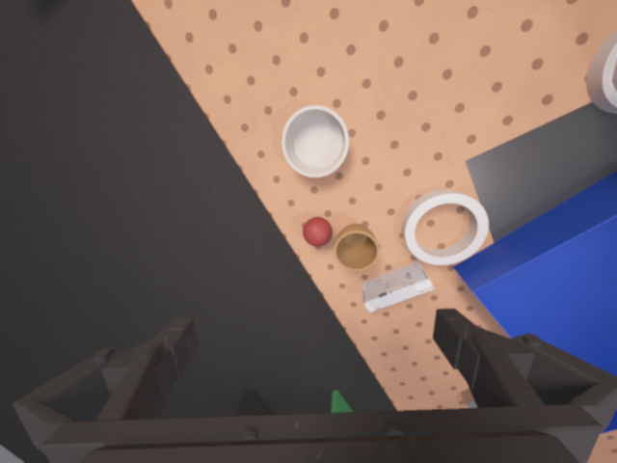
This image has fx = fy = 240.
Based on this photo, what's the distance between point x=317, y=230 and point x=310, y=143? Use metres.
0.115 m

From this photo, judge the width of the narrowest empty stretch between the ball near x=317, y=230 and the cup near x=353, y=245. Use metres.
0.008 m

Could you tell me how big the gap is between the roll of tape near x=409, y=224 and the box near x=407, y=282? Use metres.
0.010 m

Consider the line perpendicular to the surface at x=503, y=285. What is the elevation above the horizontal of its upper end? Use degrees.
90°

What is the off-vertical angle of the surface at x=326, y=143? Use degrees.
90°

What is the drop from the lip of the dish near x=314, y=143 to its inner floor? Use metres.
0.030 m

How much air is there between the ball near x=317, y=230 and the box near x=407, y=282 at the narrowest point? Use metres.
0.096 m

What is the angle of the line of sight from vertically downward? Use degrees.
23°

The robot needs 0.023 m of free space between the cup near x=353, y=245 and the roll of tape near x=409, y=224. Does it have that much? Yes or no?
yes

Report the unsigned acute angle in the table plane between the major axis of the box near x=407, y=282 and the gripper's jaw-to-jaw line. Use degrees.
30°

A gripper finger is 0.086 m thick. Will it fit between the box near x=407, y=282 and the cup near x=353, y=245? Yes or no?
no

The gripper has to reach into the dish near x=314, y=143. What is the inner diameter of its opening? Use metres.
0.074 m

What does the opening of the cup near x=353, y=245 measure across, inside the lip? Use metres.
0.051 m

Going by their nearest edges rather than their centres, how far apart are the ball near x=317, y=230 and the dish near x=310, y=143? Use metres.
0.058 m

